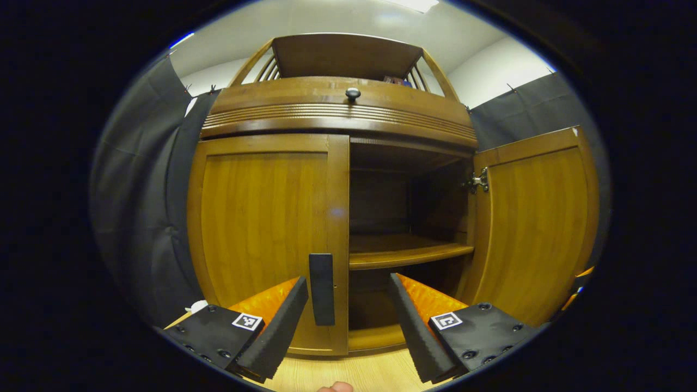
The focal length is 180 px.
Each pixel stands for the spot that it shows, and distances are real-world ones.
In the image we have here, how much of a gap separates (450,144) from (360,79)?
23.8 cm

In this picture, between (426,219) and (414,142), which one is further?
(426,219)

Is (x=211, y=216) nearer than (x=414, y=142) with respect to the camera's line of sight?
Yes

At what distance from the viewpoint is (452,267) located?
348mm

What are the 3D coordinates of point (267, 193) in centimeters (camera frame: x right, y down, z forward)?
(-11.9, -0.9, 24.1)

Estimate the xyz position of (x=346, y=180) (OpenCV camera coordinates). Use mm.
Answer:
(-2, -31, 258)

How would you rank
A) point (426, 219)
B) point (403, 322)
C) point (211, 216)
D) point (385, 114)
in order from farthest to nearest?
point (426, 219), point (385, 114), point (211, 216), point (403, 322)

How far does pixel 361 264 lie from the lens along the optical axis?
0.257 metres

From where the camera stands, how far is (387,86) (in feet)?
0.929

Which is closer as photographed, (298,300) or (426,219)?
(298,300)

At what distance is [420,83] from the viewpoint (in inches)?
19.37

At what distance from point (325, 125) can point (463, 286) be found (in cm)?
47.6

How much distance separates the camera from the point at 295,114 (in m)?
0.256

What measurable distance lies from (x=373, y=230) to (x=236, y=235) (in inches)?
18.94

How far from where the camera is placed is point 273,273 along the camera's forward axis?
0.775ft

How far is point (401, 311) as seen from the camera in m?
0.096

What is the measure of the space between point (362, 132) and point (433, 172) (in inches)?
12.07

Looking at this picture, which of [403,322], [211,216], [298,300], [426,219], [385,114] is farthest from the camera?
[426,219]

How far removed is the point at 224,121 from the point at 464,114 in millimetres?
516

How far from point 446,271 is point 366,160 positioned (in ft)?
1.291

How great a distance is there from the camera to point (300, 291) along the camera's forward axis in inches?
5.03

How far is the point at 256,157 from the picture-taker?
0.788 feet

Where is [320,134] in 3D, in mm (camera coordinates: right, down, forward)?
(-42, -116, 257)
